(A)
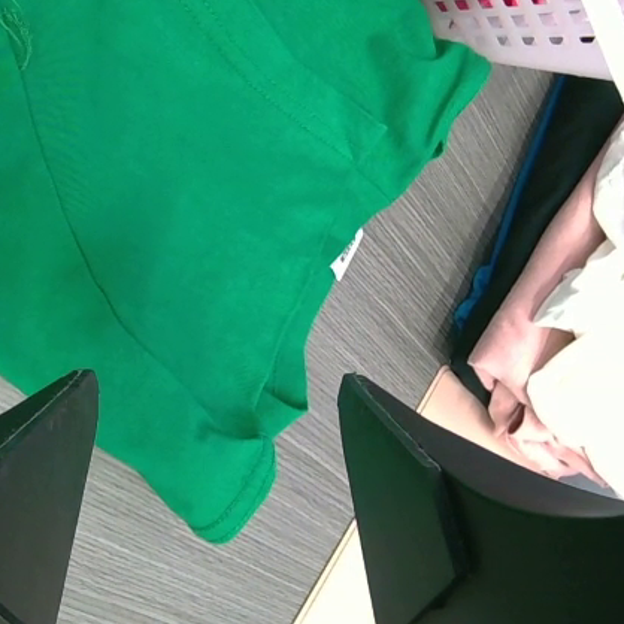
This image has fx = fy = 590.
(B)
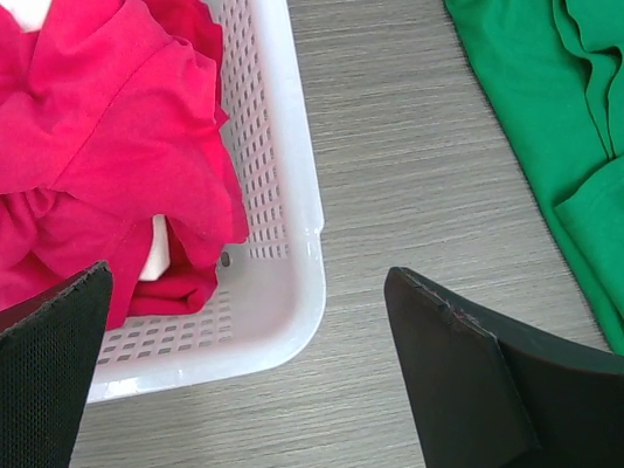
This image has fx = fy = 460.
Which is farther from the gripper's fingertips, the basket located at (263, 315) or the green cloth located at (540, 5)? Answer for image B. The green cloth.
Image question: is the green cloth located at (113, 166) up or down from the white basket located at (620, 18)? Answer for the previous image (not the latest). Down.
